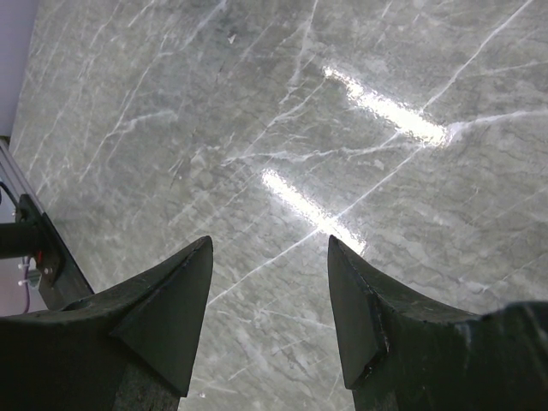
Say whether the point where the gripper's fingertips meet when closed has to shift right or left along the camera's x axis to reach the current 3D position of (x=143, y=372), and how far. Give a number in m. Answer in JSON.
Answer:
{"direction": "left", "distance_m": 0.026}

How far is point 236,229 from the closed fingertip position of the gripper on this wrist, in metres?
0.194

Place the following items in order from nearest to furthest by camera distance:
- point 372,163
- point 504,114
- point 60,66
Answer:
point 504,114
point 372,163
point 60,66

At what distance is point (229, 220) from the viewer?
0.345 m

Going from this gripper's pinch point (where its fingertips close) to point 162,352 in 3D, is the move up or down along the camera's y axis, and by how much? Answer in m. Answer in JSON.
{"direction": "down", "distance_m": 0.021}

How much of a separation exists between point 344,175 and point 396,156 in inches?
1.69

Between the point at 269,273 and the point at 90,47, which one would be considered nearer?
the point at 269,273

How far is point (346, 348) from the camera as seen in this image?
106 mm

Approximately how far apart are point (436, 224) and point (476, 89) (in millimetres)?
93

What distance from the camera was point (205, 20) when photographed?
36.1 centimetres

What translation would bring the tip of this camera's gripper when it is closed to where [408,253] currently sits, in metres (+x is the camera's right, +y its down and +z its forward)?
(0.099, 0.017, 0.095)

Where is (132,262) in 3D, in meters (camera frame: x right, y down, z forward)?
(-0.197, 0.078, 0.447)

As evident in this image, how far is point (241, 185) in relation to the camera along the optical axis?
334 millimetres

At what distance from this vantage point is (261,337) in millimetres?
323

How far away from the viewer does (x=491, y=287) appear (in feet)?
0.706

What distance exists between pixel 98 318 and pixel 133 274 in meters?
0.425

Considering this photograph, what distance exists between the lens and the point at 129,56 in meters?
0.443

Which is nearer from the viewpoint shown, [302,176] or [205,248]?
[205,248]

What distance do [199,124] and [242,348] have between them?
239 millimetres

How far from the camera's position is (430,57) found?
0.233m

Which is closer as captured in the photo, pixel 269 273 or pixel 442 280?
pixel 442 280

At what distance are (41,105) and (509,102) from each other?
2.339 feet

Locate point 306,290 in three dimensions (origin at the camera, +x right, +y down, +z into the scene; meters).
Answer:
(0.023, 0.076, 0.294)

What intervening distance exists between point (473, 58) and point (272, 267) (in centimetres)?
22.6

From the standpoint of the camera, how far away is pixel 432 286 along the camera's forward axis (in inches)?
9.27

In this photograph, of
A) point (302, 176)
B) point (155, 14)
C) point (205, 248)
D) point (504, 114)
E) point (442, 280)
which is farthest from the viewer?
point (155, 14)

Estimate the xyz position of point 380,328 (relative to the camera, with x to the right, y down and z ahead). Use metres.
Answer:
(0.021, 0.026, 0.071)
